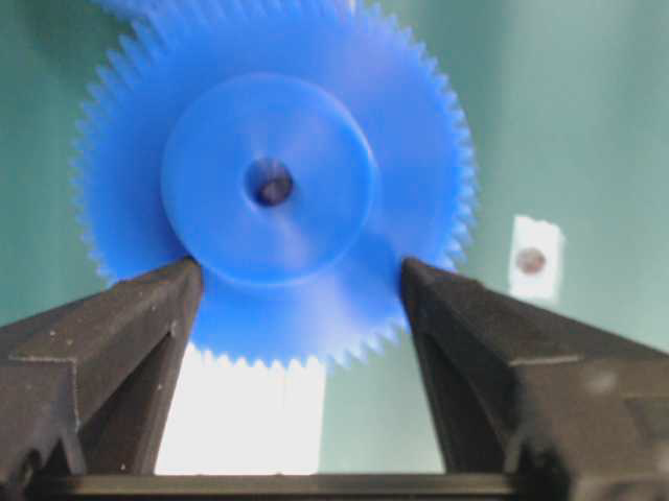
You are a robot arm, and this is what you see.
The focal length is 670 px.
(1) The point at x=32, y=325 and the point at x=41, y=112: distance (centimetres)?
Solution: 17.4 cm
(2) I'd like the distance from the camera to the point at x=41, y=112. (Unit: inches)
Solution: 10.3 in
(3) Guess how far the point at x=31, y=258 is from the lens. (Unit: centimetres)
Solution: 26.3 cm
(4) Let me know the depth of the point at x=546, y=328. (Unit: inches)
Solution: 4.3 in
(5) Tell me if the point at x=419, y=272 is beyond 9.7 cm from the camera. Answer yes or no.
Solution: yes
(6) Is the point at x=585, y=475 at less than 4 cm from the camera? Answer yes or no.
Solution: no
